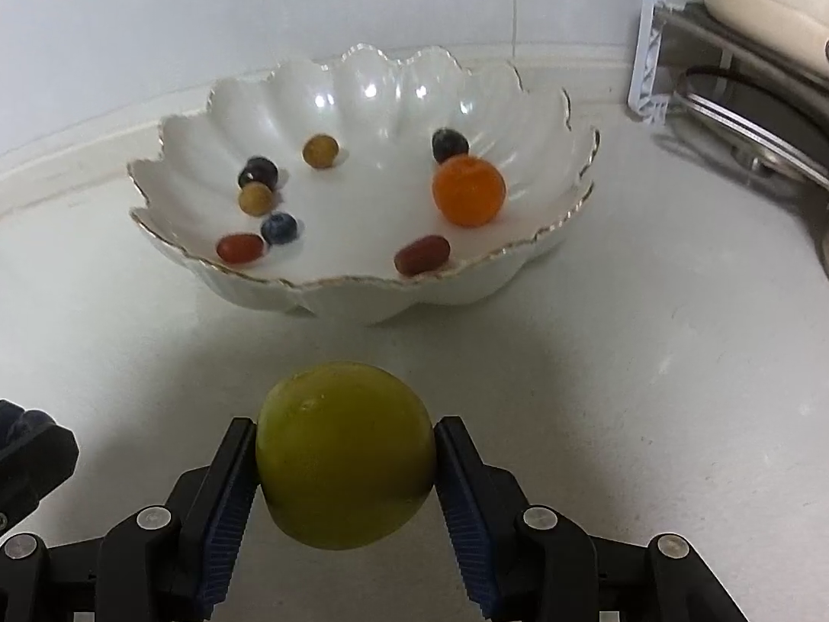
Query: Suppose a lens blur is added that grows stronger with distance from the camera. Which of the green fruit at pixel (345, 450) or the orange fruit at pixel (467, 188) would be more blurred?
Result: the orange fruit
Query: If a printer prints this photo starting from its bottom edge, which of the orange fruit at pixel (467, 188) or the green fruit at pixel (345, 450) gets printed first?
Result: the green fruit
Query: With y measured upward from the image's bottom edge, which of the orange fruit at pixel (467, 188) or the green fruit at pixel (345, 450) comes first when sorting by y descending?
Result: the orange fruit
